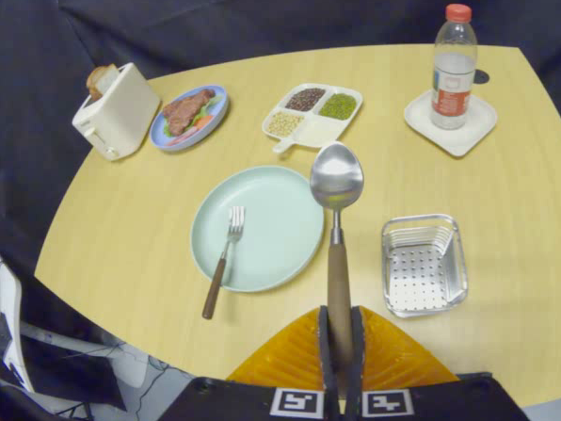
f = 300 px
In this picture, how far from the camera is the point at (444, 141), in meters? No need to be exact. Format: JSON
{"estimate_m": 0.40}

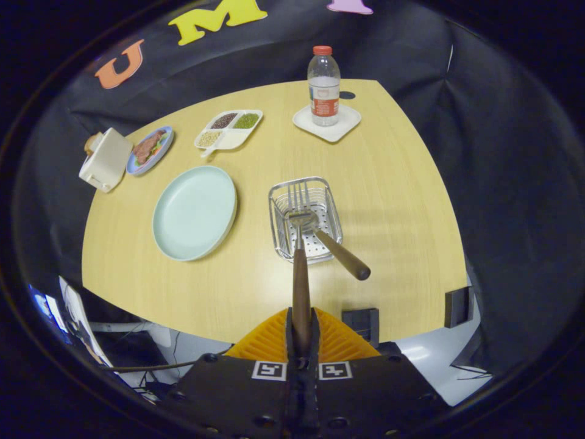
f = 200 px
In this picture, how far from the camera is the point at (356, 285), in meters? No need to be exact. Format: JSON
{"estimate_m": 0.27}

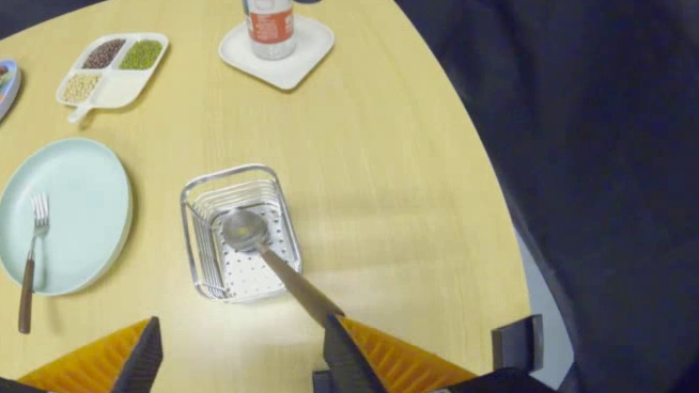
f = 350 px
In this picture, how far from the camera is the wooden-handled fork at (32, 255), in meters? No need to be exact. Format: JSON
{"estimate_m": 0.25}

